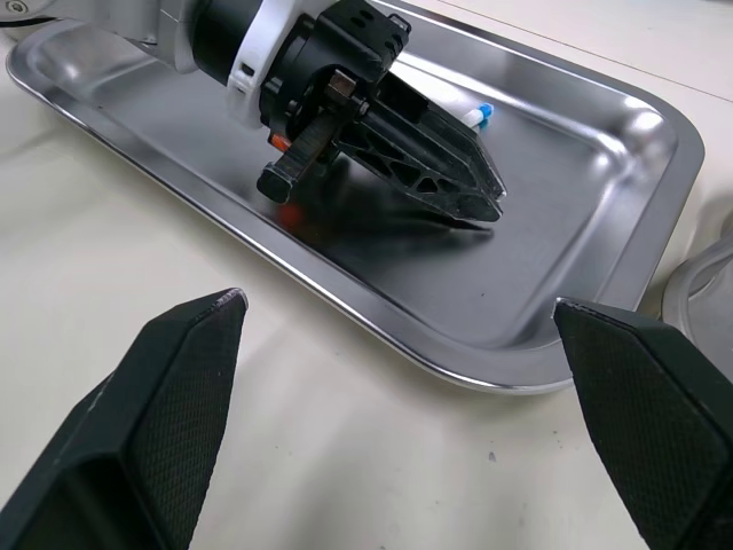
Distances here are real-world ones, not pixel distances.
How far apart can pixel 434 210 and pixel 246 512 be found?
5.46 inches

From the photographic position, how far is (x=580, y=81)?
0.242 metres

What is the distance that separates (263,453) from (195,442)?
0.071 meters

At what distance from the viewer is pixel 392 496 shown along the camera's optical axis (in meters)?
0.130

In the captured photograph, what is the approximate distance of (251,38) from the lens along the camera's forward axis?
0.145 m

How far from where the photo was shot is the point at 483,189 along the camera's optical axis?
0.584 feet

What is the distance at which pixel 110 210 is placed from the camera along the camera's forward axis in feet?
0.656

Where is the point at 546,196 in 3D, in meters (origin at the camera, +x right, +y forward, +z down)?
(0.090, 0.217, -0.041)

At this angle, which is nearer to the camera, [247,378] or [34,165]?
[247,378]

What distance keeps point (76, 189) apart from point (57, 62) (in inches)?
3.16

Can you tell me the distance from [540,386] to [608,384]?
4.2 cm

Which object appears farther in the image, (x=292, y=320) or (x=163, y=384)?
(x=292, y=320)

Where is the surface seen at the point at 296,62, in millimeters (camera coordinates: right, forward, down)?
(-23, 150, -74)

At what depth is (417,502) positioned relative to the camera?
12.9 centimetres

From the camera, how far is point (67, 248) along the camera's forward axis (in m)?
0.186

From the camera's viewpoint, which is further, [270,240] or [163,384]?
[270,240]

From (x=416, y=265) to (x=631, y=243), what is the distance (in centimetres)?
8.1

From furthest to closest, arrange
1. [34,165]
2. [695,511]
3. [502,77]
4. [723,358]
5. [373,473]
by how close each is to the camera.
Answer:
[502,77] → [34,165] → [723,358] → [373,473] → [695,511]

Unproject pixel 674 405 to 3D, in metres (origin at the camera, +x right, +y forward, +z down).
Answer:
(0.046, 0.064, 0.018)

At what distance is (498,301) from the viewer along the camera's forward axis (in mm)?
173

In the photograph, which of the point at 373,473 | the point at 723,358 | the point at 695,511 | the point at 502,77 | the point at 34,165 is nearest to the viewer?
the point at 695,511

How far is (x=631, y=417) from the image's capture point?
0.244 ft

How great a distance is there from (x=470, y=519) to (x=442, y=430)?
26mm
